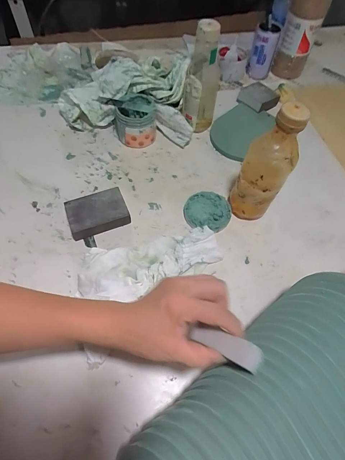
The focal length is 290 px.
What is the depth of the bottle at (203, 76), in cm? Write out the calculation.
Edges: (213, 18), (194, 131)
True size ≈ 22.2 cm
Size in pixels = sqrt((213 - 194)^2 + (131 - 18)^2) = 115 px
Distance from the camera = focal length * true size / size in pixels = 290 * 22.2 / 115 = 56.0 cm
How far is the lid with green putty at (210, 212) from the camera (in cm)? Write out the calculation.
Edges: (183, 212), (231, 212)
True size ≈ 8.6 cm
Size in pixels = 231 - 183 = 48 px
Distance from the camera = focal length * true size / size in pixels = 290 * 8.6 / 48 = 52.0 cm
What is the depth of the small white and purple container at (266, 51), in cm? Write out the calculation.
Edges: (270, 15), (254, 79)
True size ≈ 16.9 cm
Size in pixels = sqrt((270 - 254)^2 + (79 - 15)^2) = 66 px
Distance from the camera = focal length * true size / size in pixels = 290 * 16.9 / 66 = 74.3 cm
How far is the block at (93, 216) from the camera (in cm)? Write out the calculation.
Edges: (69, 225), (127, 208)
True size ≈ 10.6 cm
Size in pixels = sqrt((127 - 69)^2 + (225 - 208)^2) = 60 px
Distance from the camera = focal length * true size / size in pixels = 290 * 10.6 / 60 = 51.2 cm
